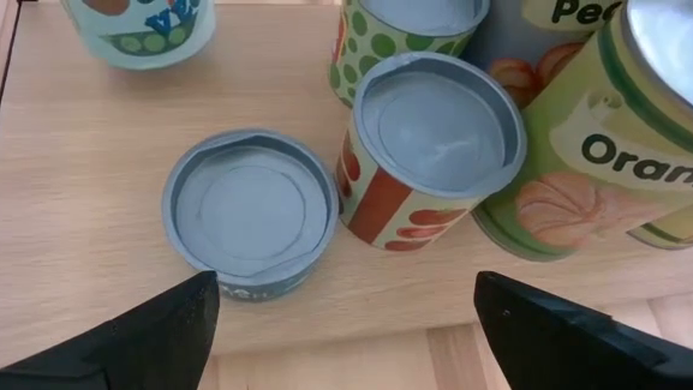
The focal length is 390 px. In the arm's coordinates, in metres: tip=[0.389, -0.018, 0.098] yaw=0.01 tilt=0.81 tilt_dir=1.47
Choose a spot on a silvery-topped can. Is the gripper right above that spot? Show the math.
Silvery-topped can: pixel (144, 34)
Spot straight below the gripper: (324, 323)
Error right in the picture ≈ -0.083 m
Error up in the picture ≈ 0.112 m
Picture right, in the arm's axes = (cos(yaw), sin(yaw)) = (cos(0.01), sin(0.01)) = (1.000, 0.010)
Picture up, in the arm's axes = (-sin(yaw), cos(yaw)) = (-0.010, 1.000)
Move = error right · picture right + error up · picture up = -0.083 · (1.000, 0.010) + 0.112 · (-0.010, 1.000) = (-0.084, 0.111) m
Goal = tip + move = (0.389, -0.018) + (-0.084, 0.111) = (0.305, 0.093) m
Length of the move = √((-0.084)² + 0.111²) = 0.139 m
Lined up (within 0.02 m)? 0.139 ≥ 0.02, so no
